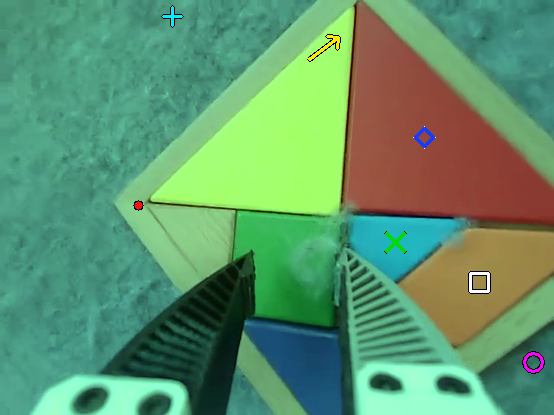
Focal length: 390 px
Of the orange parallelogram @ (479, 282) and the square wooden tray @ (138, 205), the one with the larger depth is the square wooden tray.
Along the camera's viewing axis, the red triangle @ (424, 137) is 11.8 centimetres out.
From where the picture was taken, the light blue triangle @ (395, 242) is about 12.1 centimetres away.
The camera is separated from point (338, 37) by 12.6 centimetres.
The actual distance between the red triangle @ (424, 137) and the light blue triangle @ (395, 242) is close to 3.3 centimetres.
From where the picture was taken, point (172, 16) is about 15.0 centimetres away.
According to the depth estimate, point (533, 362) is 11.8 centimetres from the camera.
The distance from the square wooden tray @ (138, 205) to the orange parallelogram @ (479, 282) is 11.5 centimetres.
